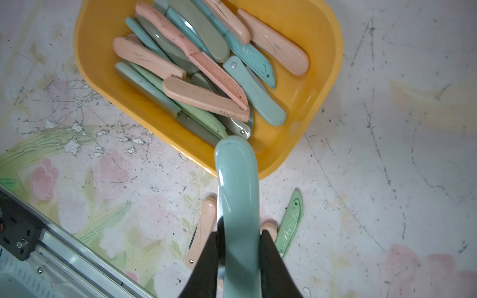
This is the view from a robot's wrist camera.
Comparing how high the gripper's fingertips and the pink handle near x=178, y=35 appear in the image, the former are lower.
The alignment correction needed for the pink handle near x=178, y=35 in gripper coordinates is 2.7 in left and 4.3 in up.
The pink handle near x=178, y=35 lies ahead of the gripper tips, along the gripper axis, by 6.4 in.
